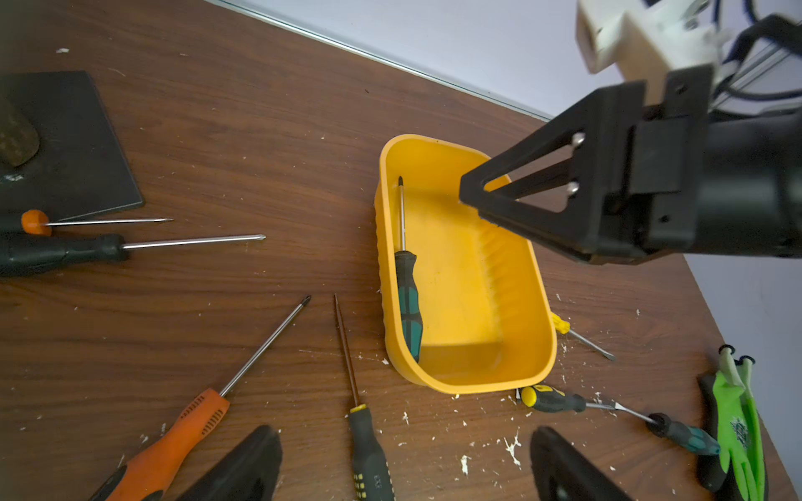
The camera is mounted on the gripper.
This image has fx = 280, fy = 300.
Input: How far is the green-handled screwdriver at (405, 258) displaced sideways from the gripper fingers?
Output: Right 4 millimeters
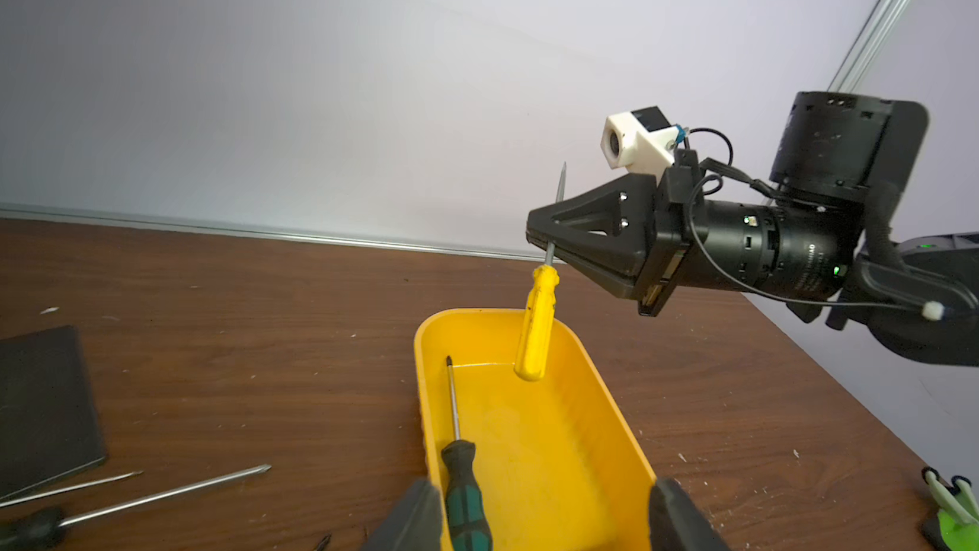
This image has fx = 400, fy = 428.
Input: How far is the yellow storage box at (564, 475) displaced sideways from the gripper fingers?
Output: Right 22 millimeters
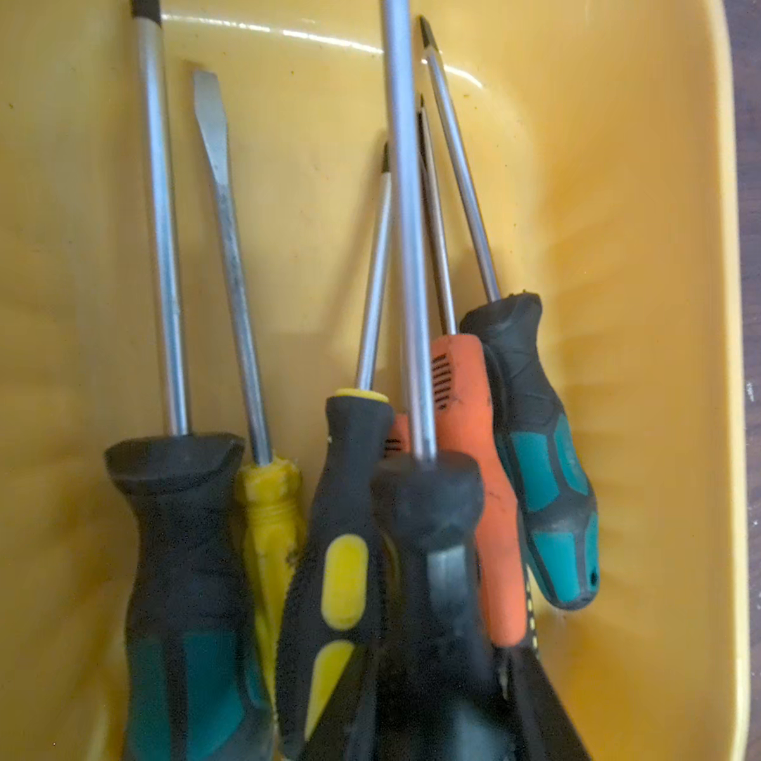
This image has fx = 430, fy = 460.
Input: How far is the black-and-yellow screwdriver at (333, 604) displaced sideways from the gripper fingers?
Output: Left 24 millimeters
